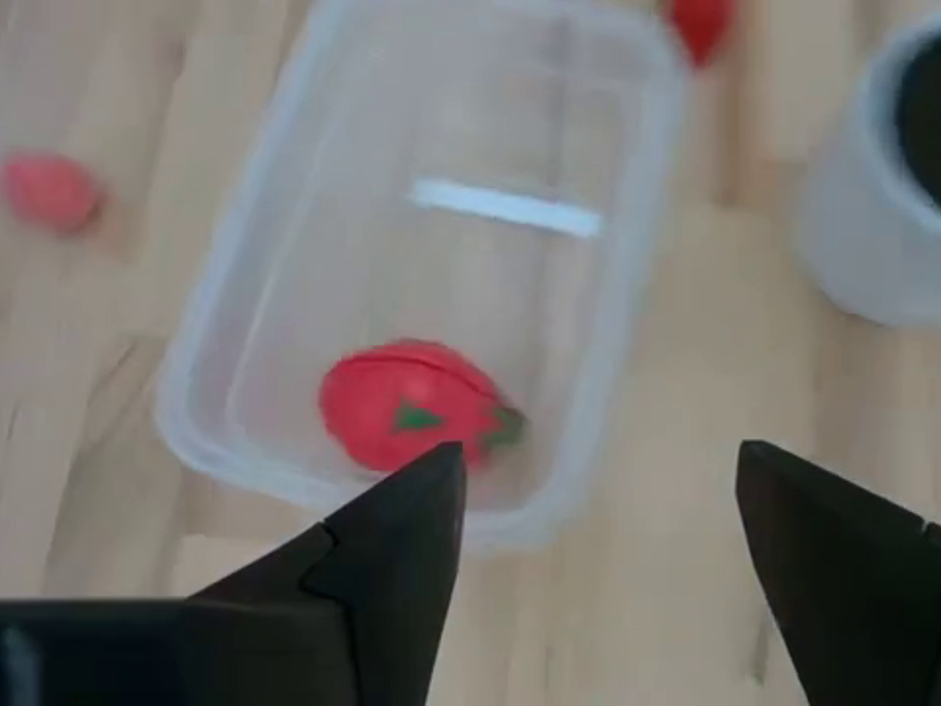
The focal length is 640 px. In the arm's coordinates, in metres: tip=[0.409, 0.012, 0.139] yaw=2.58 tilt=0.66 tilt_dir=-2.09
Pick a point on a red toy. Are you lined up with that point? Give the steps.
Red toy: at (406, 399)
Going straight down, the gripper lands at: (593, 517)
Gap right in the picture ≈ -0.064 m
Gap up in the picture ≈ 0.036 m
Picture right, in the arm's axes = (cos(yaw), sin(yaw)) = (cos(2.58), sin(2.58)) = (-0.846, 0.533)
Picture up, in the arm's axes = (-sin(yaw), cos(yaw)) = (-0.533, -0.846)
Move = gap right × picture right + gap up × picture up = -0.064 × (-0.846, 0.533) + 0.036 × (-0.533, -0.846) = (0.035, -0.065) m
Goal = tip + move = (0.409, 0.012) + (0.035, -0.065) = (0.444, -0.053) m
Length of the move = √(0.035² + (-0.065)²) = 0.074 m
Lined up (within 0.02 m)? 0.074 ≥ 0.02, so no
